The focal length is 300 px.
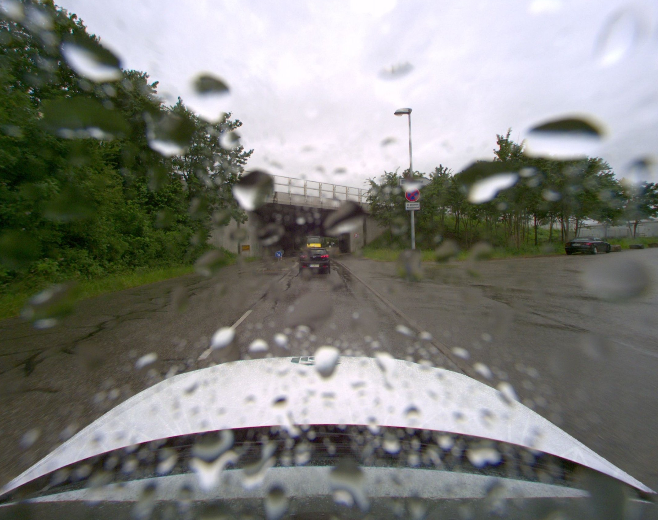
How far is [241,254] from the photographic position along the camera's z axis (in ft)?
114

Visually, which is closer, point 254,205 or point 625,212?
point 254,205

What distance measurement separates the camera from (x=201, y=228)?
70.5 ft

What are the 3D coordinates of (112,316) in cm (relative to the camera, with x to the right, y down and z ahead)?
(-497, 127, 654)

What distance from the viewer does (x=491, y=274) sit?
13.4 meters

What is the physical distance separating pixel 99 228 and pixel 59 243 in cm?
257

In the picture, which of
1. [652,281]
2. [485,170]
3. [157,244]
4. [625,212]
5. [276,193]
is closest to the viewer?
[652,281]

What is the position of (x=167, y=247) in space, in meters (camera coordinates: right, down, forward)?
(-9.65, -0.76, 17.01)

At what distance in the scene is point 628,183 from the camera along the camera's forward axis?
146 ft

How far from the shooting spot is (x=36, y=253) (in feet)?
26.8

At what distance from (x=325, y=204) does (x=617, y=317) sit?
129 ft

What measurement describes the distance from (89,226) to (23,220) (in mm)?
4301

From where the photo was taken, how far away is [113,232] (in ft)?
45.2

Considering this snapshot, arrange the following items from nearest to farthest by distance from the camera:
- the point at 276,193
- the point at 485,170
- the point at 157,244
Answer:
the point at 157,244
the point at 485,170
the point at 276,193

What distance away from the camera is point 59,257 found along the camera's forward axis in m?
10.4

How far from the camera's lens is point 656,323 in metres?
5.81

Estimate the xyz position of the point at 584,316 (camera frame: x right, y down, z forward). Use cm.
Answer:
(507, 109, 634)

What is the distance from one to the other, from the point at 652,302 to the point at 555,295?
1.76 m

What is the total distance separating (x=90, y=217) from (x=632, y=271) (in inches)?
868

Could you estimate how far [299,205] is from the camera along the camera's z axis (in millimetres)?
41439

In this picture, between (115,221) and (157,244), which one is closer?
(115,221)

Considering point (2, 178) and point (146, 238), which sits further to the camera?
point (146, 238)

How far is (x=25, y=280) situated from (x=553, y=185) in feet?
139
